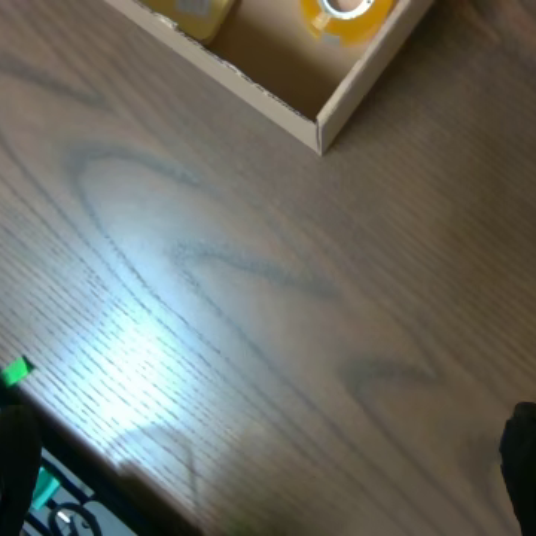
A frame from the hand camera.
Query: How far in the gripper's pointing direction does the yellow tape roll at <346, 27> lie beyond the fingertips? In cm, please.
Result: 23.9 cm
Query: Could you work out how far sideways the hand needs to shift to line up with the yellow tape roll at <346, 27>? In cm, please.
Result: 4.6 cm to the right
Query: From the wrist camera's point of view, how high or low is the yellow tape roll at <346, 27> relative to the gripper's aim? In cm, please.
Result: 8.1 cm up
